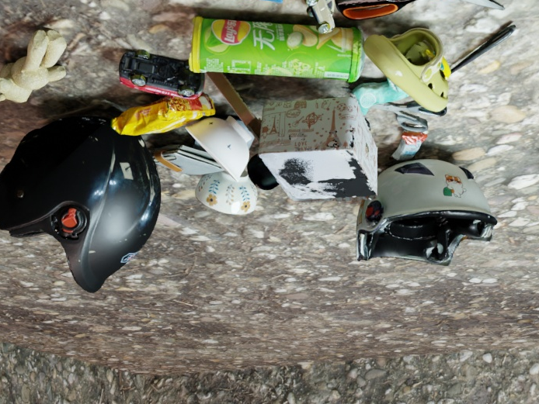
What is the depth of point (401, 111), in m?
1.085
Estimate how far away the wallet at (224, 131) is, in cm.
118.5
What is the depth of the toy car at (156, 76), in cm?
99.9
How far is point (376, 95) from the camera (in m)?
1.014
